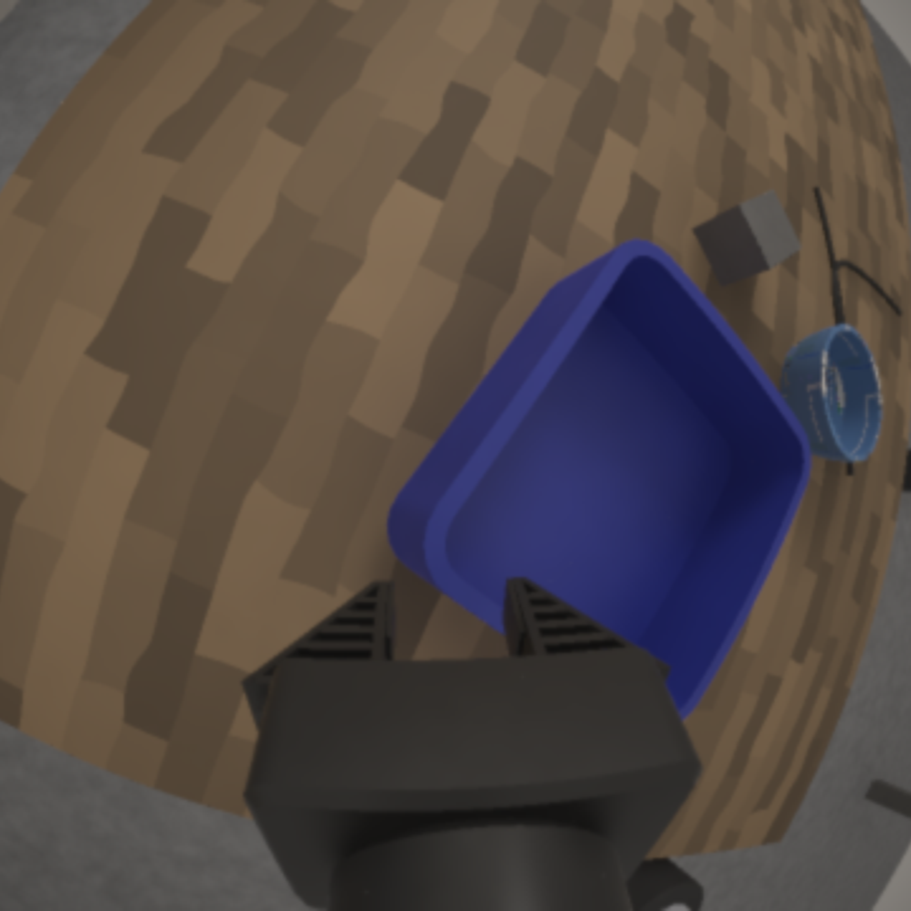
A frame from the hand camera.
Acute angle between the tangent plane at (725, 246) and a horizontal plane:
90 degrees
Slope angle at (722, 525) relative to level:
89 degrees
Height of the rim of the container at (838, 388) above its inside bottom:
0.033 m
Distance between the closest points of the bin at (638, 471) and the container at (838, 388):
0.057 m
